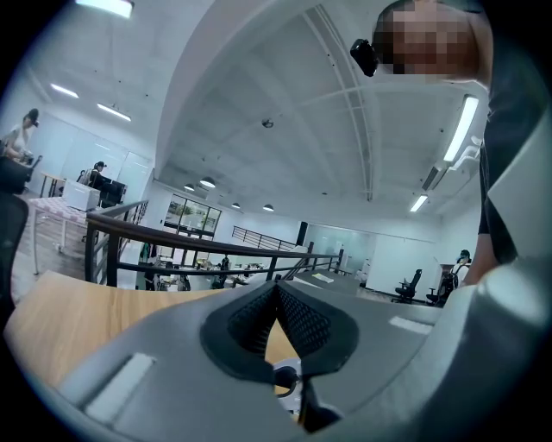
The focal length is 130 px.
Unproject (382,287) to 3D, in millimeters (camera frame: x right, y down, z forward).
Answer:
(3852, 2524, 3538)

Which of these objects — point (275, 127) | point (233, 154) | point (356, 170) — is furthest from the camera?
point (233, 154)

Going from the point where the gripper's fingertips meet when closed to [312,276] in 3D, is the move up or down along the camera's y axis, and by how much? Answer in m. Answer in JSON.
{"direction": "down", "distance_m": 0.794}

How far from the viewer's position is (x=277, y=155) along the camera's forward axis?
389.6 centimetres

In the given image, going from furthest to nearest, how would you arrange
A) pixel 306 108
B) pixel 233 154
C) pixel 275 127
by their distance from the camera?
pixel 233 154
pixel 275 127
pixel 306 108

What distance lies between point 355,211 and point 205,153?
6445 millimetres

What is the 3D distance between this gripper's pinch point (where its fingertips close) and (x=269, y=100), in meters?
3.035

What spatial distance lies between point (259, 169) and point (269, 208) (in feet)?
6.464

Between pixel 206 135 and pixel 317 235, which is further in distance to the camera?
pixel 317 235

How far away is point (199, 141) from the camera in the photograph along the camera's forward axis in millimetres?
3798

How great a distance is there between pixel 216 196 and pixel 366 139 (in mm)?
6833

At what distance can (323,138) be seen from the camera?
105.52 inches

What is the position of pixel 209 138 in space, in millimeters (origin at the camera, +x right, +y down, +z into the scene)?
(-2152, -2560, 3606)

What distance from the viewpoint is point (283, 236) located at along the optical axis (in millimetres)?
6423

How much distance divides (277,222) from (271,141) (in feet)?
13.749

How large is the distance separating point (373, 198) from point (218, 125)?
5799mm

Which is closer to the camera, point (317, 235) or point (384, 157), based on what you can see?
point (384, 157)

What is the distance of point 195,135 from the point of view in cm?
346.9

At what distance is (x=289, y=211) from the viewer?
6402 mm

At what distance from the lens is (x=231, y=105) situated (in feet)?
7.540

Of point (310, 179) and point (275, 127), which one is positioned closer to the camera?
point (275, 127)

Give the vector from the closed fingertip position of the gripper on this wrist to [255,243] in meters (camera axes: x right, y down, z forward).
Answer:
(-1.072, 1.387, 6.894)

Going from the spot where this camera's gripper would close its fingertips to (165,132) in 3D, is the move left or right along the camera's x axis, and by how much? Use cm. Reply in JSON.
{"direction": "left", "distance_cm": 166.8}

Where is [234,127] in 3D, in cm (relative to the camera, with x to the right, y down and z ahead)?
(-109.0, -239.0, 298.4)

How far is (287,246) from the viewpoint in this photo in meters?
6.241

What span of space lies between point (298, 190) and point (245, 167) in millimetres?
2706

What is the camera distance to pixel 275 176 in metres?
5.343
